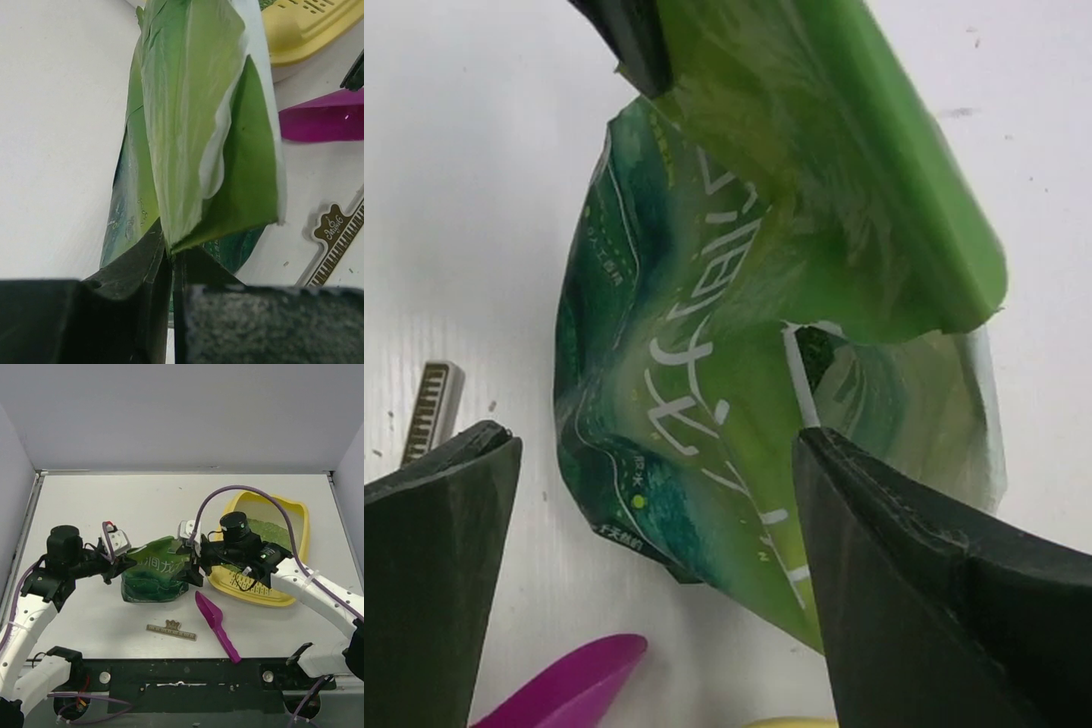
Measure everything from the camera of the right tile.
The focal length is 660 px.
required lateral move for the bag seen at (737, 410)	right
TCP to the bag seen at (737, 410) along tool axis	1.3 centimeters
